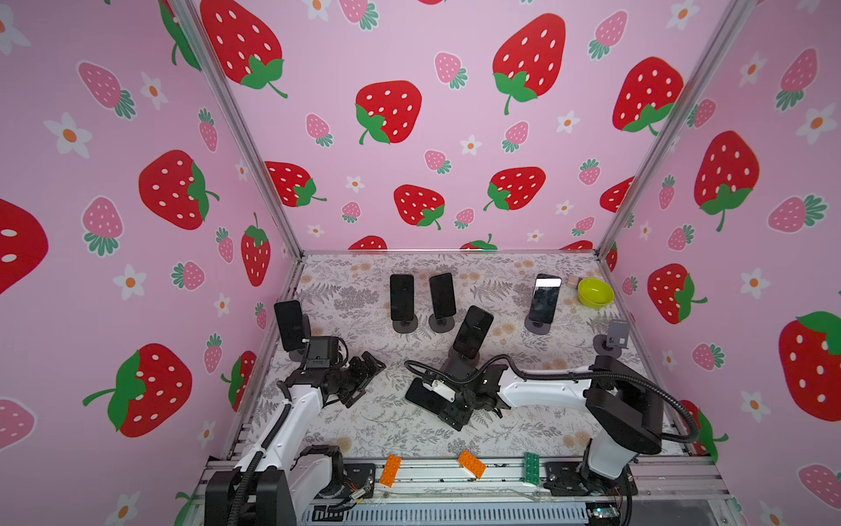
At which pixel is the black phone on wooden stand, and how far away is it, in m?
(469, 337), 1.022 m
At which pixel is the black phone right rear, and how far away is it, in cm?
(546, 290), 95.8 cm
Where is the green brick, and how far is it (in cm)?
(531, 461), 76.8 cm
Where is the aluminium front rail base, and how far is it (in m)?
(373, 489), 0.735 m
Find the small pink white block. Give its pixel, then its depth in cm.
(572, 280), 112.0 cm
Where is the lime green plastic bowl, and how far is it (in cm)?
(594, 293), 110.4 cm
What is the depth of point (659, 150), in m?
0.929
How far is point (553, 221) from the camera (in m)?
1.165
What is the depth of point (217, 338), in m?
0.815
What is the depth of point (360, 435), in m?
0.822
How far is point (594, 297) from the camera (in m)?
1.084
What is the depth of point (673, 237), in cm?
90.2
